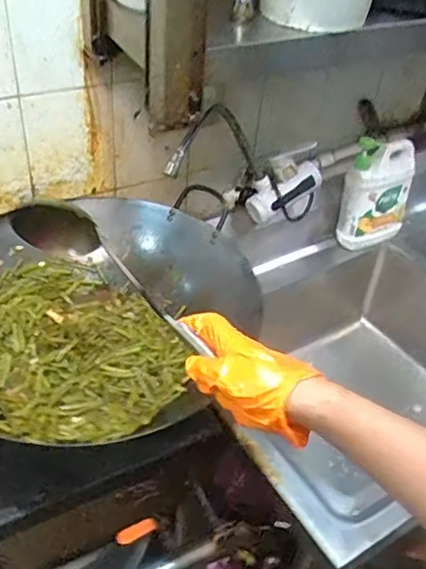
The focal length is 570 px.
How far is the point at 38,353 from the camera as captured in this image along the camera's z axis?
0.85m

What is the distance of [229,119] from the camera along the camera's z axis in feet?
3.62

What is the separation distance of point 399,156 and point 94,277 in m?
0.77

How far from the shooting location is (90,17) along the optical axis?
0.86 metres

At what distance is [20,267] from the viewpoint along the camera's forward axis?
3.223ft

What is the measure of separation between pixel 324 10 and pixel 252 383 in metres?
0.55

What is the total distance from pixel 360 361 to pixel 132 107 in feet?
2.65

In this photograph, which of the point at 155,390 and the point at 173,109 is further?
the point at 155,390

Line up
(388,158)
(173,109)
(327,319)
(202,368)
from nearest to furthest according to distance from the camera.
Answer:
1. (202,368)
2. (173,109)
3. (388,158)
4. (327,319)

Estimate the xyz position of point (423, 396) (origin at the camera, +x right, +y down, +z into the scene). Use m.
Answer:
(0.487, 0.258, 1.342)

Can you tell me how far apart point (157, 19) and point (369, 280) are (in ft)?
3.18

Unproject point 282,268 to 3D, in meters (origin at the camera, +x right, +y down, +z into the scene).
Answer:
(0.171, -0.039, 1.412)

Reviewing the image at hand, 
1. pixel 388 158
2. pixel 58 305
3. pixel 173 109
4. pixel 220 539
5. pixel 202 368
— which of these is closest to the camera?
pixel 202 368

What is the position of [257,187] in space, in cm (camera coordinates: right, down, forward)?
(9.5, -21.1, 124.3)

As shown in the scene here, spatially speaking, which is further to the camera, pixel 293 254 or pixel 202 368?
pixel 293 254

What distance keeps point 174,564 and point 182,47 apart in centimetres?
68.3

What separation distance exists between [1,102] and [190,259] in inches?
15.63

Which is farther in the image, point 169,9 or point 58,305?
point 58,305

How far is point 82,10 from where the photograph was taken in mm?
861

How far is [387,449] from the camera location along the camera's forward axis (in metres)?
0.45

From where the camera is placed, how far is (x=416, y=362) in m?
1.48

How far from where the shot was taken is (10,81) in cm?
87.0

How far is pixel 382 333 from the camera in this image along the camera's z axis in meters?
1.52
